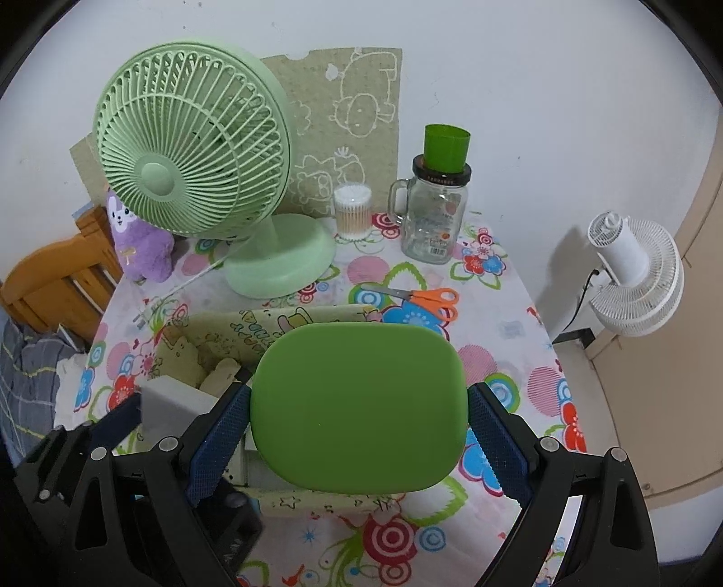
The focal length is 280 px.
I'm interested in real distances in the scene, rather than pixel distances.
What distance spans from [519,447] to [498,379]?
23.9 centimetres

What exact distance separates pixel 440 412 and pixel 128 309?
0.500 metres

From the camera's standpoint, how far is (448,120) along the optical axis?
342 mm

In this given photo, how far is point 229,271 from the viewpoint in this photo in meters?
0.374

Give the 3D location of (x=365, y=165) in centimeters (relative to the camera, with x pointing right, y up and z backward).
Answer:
(1.0, 22.8, -40.2)

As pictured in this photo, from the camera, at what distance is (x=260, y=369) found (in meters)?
0.110

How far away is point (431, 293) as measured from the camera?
35.2cm

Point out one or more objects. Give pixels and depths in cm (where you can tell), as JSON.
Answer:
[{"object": "flowered tablecloth", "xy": [497, 361], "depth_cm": 28.9}, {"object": "flat green rounded case", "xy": [359, 407], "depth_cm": 10.3}, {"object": "white fan", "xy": [632, 280]}]

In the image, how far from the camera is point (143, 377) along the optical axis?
28.5cm

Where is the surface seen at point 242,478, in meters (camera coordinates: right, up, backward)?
(-0.105, -0.153, -0.200)

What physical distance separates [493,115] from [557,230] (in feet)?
1.153

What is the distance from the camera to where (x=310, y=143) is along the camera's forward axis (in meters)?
0.362

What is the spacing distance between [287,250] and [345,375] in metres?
0.304

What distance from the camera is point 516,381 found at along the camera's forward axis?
0.273 meters

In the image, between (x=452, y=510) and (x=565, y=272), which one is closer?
(x=452, y=510)

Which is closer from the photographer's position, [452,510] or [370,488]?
[370,488]

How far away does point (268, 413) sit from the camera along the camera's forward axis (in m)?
0.102

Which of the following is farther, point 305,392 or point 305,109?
point 305,109
